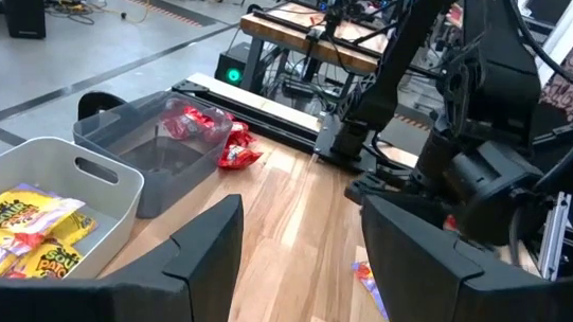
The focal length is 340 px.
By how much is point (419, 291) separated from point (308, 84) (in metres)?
2.794

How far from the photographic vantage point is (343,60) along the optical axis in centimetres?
160.5

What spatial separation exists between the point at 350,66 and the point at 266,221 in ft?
4.183

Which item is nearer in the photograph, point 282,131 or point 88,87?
point 282,131

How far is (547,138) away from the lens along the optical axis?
581mm

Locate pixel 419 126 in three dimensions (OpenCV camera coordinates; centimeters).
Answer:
(134.0, -34.8, 348.3)

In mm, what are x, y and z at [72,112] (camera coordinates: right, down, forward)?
(-1334, -301, 2077)

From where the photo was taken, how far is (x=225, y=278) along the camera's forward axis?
8.2cm

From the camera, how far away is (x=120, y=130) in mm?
515

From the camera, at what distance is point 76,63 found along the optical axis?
261.7cm

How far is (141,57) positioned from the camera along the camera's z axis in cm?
305.9

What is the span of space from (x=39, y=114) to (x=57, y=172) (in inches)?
78.04

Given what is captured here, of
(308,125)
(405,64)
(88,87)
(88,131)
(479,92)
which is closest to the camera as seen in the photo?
(479,92)

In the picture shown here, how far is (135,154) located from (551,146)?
68.0cm

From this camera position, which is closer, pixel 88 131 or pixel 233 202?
pixel 233 202

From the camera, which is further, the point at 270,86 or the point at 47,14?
the point at 47,14

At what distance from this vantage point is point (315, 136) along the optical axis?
72.5cm

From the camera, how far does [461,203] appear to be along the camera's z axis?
0.306 m

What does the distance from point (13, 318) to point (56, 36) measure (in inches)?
144.64

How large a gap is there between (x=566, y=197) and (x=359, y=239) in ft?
1.282

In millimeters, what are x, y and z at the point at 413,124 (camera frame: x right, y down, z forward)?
(1281, -370, 3493)

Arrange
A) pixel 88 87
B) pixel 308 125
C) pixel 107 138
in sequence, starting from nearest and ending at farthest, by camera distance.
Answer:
pixel 107 138 → pixel 308 125 → pixel 88 87

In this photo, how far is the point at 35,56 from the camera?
2.516m
